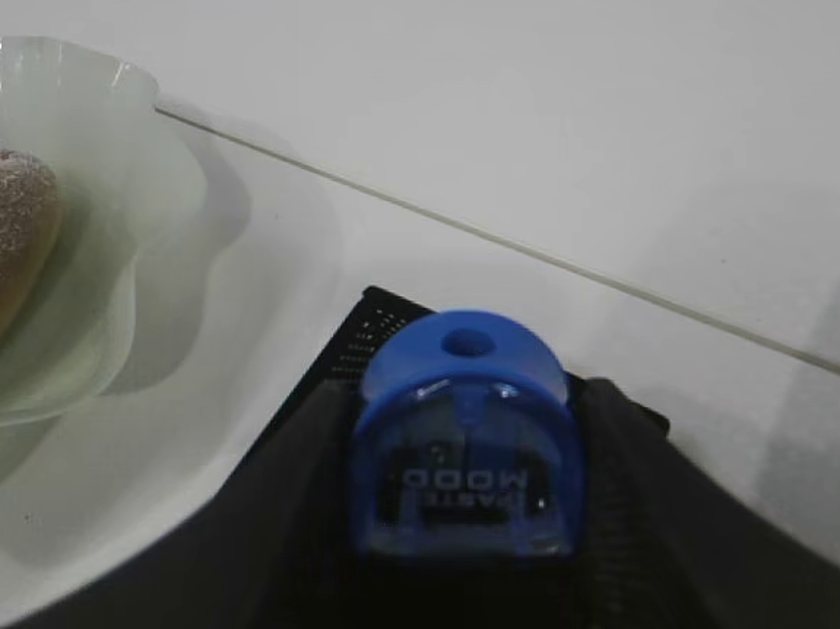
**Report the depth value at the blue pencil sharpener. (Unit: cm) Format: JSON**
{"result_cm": 9.9}

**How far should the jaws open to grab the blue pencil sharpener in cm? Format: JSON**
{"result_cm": 3.1}

